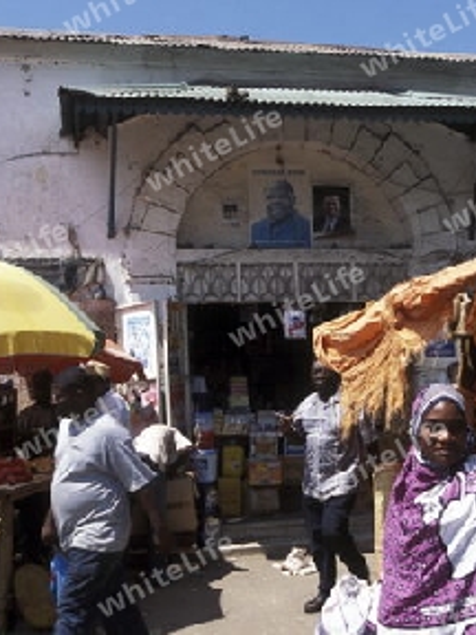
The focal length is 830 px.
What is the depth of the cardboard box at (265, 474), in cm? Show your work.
Opposite edges: (247, 472), (282, 472)
Real size ≈ 40.2 cm
Size in the image = 282 - 247 = 35 px
Distance from the camera = focal length * real size / size in the image = 830 * 40.2 / 35 = 953.3 cm
